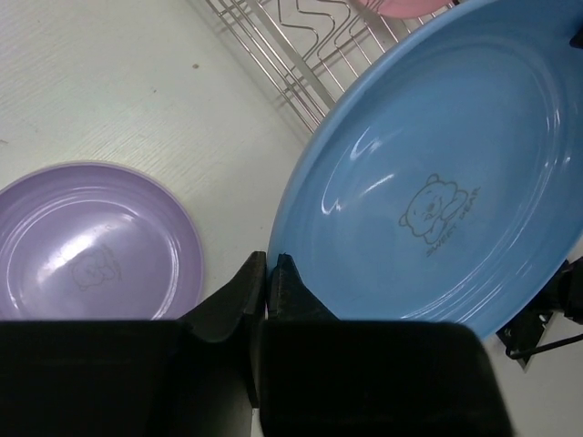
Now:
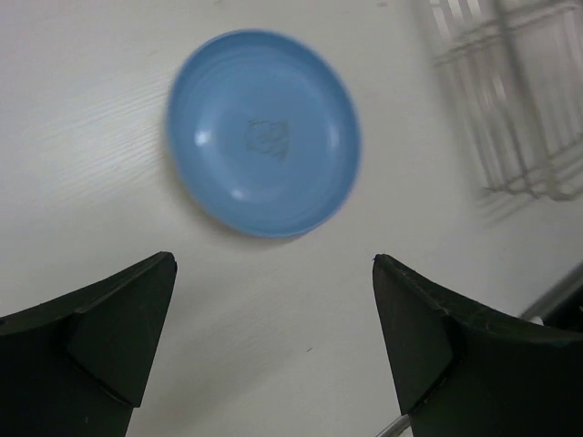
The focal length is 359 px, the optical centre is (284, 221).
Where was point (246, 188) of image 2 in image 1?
hidden
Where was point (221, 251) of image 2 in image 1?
hidden
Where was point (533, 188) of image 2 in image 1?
hidden
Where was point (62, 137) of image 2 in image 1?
out of view
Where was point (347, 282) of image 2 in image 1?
hidden
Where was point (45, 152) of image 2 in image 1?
out of view
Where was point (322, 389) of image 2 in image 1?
out of view
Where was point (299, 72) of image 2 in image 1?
[107, 184]
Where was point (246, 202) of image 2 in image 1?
hidden
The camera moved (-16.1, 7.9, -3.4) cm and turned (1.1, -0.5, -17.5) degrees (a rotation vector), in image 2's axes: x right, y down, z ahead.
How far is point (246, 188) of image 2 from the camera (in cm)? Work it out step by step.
Same point in image 1: hidden, so can't triangulate
Depth by eye ≈ 35.2 cm
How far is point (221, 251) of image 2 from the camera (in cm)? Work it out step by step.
Same point in image 1: hidden, so can't triangulate
Depth by eye ≈ 36.5 cm
